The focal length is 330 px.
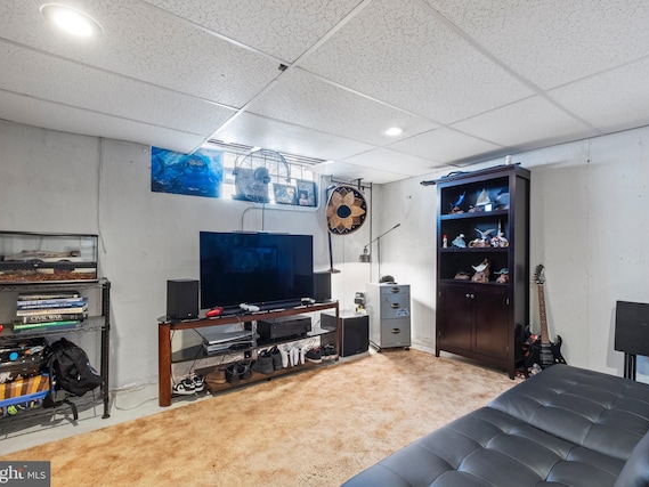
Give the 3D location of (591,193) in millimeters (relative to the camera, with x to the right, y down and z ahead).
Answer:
(2398, -450, 2856)

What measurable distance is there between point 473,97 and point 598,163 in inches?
64.4

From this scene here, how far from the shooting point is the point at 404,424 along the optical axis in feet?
7.51

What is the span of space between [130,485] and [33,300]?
1.48 m

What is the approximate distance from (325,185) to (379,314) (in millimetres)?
1780

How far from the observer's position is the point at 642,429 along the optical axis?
140 cm

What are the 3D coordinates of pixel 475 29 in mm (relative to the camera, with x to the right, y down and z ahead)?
(676, -958, 1445)

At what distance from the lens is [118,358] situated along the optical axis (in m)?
2.94

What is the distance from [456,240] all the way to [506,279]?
0.72 meters

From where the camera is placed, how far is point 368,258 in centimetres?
464

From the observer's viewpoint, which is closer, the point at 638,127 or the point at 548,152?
the point at 638,127

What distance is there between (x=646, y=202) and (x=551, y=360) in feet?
5.08

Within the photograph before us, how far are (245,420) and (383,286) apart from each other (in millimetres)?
2177

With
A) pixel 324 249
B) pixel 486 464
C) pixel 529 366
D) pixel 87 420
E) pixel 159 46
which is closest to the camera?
pixel 486 464

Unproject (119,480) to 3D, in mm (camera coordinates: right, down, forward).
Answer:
(-1084, 1259, 1787)

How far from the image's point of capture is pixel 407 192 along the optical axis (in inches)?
178

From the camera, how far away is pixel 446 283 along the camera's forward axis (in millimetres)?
3669

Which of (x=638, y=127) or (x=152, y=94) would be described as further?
(x=638, y=127)

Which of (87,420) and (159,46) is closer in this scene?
(159,46)

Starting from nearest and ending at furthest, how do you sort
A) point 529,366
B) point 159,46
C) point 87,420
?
point 159,46 → point 87,420 → point 529,366

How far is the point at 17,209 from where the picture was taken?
8.55 ft

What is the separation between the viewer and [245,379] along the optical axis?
9.89 ft

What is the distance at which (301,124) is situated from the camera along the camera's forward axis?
261cm
